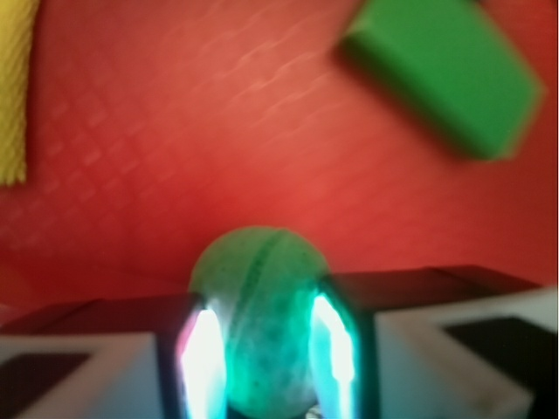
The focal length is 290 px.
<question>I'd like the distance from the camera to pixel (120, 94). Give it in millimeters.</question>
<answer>85 millimeters</answer>
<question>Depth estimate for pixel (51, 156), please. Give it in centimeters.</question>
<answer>8.7 centimeters</answer>
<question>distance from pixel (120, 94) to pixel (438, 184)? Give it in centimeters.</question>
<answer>10.9 centimeters</answer>
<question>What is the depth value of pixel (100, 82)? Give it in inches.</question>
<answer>3.3 inches</answer>
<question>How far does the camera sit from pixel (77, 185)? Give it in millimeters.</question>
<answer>89 millimeters</answer>
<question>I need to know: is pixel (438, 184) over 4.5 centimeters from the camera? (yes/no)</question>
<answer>Yes</answer>
